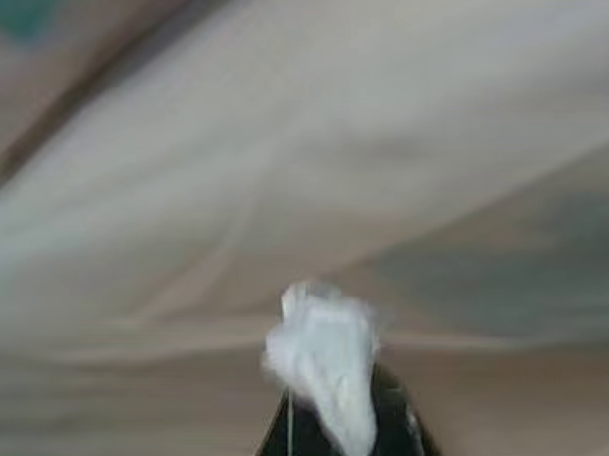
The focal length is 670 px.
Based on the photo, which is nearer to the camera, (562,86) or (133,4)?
(562,86)

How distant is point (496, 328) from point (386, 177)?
0.170 feet

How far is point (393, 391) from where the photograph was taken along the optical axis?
0.085m

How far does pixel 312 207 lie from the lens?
0.159m

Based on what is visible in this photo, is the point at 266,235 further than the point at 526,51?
Yes

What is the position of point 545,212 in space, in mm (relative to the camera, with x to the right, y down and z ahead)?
(51, -3, 141)

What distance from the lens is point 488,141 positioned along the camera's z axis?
0.134 m

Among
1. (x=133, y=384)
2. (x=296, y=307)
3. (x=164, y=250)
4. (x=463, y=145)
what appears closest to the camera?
(x=296, y=307)

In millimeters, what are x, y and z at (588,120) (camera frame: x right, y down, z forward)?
(52, -20, 125)

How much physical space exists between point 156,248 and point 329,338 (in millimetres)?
104

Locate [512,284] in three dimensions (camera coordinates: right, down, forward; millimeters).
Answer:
(49, 13, 157)

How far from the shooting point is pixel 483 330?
0.170 metres

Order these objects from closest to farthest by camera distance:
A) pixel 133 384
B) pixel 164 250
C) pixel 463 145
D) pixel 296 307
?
pixel 296 307, pixel 463 145, pixel 164 250, pixel 133 384

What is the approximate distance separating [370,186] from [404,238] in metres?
0.016

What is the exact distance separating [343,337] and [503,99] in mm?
62

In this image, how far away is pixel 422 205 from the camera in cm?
14.9

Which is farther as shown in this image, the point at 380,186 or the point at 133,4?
the point at 133,4

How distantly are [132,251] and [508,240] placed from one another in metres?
0.104

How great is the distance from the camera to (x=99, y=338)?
223 mm

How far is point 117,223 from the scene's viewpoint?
7.42 inches

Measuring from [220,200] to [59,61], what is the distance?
0.271ft

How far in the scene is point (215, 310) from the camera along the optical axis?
195mm

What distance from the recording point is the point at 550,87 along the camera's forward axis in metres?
0.124
